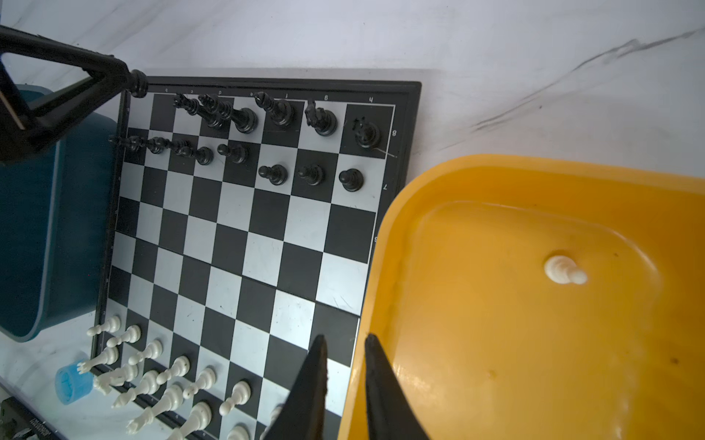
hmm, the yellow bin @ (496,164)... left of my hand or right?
right
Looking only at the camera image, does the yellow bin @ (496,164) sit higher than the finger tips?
Yes.
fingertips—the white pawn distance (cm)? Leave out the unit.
13.9
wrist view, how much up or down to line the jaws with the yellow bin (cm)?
5.4 up
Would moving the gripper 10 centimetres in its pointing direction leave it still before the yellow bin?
No.
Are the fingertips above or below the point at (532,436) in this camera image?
Above.
